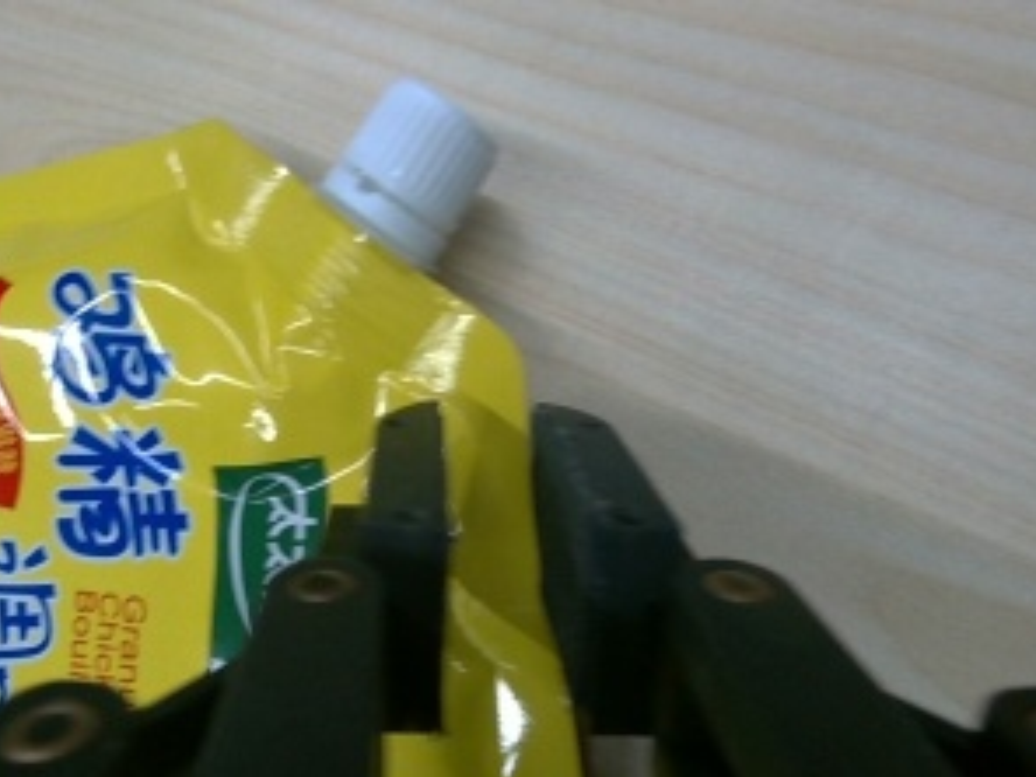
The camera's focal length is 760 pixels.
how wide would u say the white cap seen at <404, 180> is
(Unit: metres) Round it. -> 0.02 m
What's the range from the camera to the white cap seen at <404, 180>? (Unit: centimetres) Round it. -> Its depth is about 11 cm.
